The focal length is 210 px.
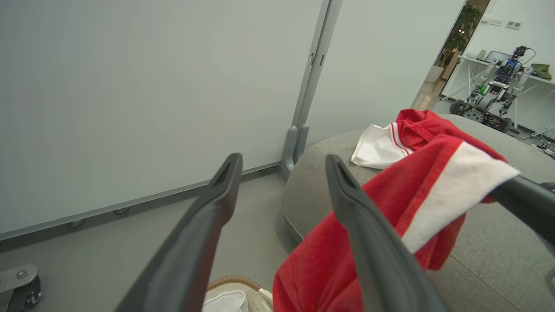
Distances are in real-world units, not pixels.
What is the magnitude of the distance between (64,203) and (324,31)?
0.833m

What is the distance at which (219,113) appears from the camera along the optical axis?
1.920 ft

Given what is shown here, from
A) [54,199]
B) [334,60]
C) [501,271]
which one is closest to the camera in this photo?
[501,271]

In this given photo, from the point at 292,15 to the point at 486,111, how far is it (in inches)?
109.95

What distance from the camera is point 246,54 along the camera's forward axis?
0.544 meters

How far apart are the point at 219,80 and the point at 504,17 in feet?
14.310

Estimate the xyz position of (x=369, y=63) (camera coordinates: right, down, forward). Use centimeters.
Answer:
(37.7, -34.6, 87.6)

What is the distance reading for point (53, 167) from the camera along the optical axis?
416 millimetres

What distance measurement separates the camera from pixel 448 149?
0.130m

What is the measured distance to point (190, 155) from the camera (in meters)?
0.599

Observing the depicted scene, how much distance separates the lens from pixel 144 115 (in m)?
0.473

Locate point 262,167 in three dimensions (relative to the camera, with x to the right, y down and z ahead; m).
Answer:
(-0.062, 0.077, 0.812)

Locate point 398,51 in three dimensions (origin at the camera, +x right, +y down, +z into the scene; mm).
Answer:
(548, -436, 958)

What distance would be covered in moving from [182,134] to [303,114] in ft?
1.421

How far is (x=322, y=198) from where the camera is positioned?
458 mm

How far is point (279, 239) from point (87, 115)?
0.566m

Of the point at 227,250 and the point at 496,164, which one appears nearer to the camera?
the point at 496,164

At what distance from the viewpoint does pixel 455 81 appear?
3.423 metres

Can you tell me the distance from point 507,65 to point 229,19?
327.6 centimetres

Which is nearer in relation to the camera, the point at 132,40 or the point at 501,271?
the point at 501,271

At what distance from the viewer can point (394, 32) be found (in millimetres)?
863

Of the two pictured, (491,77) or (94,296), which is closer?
(94,296)

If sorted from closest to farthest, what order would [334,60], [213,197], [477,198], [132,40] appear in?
[213,197] → [477,198] → [132,40] → [334,60]
